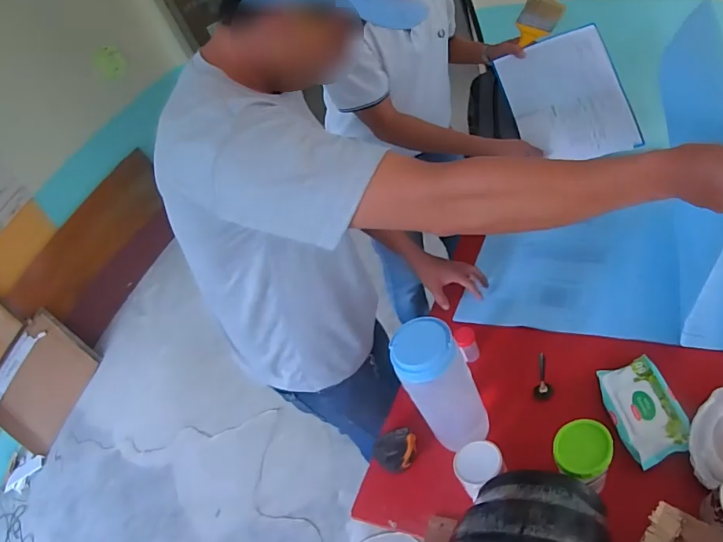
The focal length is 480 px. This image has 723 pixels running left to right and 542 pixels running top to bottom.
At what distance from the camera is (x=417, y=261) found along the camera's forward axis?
100.5 cm

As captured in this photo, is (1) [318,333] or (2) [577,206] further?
(1) [318,333]

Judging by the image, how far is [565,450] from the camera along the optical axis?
601 mm

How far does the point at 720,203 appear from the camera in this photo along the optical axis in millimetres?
418

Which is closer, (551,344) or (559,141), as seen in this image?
(551,344)

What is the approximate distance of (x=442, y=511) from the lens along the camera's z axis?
0.768m

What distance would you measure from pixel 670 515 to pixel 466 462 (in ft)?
1.139

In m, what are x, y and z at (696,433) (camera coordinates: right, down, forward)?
(0.546, 0.249, 0.616)

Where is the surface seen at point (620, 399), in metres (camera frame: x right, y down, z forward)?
(0.447, 0.212, 0.724)

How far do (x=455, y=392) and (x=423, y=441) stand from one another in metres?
0.184

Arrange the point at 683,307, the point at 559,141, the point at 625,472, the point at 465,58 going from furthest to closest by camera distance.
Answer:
the point at 465,58 → the point at 559,141 → the point at 683,307 → the point at 625,472

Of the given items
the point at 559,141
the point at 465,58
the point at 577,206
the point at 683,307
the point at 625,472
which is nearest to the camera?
the point at 577,206

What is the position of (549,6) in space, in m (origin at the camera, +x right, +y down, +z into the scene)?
(0.397, -0.626, 0.924)

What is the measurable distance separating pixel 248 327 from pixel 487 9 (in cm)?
135.1

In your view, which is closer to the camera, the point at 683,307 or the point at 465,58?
the point at 683,307

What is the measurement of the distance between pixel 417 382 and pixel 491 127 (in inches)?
47.15

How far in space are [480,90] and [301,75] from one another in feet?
3.891

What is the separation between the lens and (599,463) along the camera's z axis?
0.579 m

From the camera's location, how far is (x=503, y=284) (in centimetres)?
106.2

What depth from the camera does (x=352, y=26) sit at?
1.838 feet

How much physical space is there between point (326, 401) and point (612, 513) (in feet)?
1.957

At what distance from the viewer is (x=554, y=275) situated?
1030 mm

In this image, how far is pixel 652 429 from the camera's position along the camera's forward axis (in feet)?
2.166
